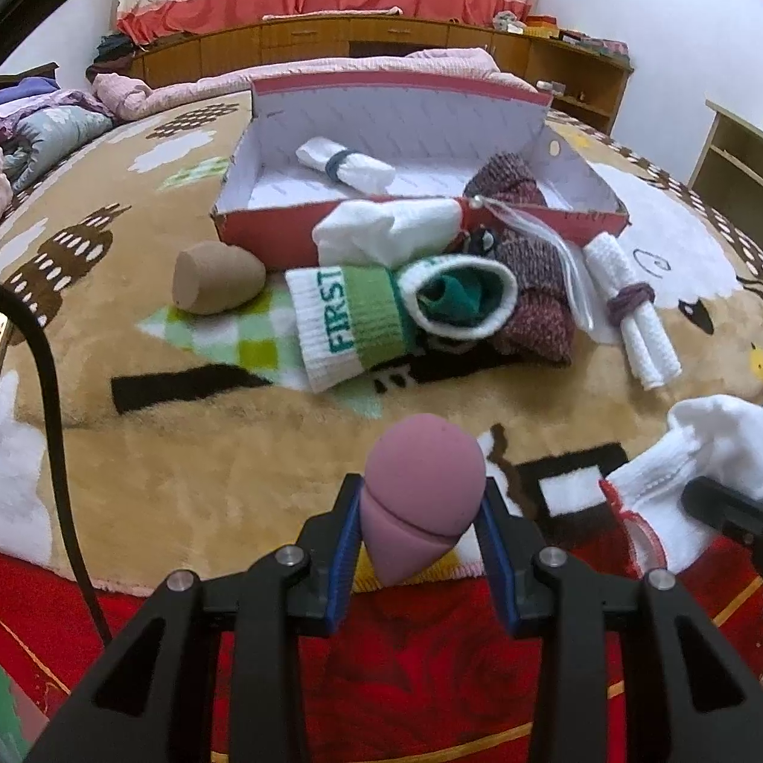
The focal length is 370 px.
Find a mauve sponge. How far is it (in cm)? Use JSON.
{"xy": [426, 492], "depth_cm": 9.8}
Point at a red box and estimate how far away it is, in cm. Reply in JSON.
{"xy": [593, 223], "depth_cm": 21.4}
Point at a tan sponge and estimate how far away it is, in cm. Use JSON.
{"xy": [218, 277], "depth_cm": 16.5}
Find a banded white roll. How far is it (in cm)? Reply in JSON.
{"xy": [634, 305], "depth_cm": 19.3}
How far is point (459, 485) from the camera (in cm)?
10.2
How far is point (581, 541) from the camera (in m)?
0.155
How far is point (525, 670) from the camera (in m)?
0.123
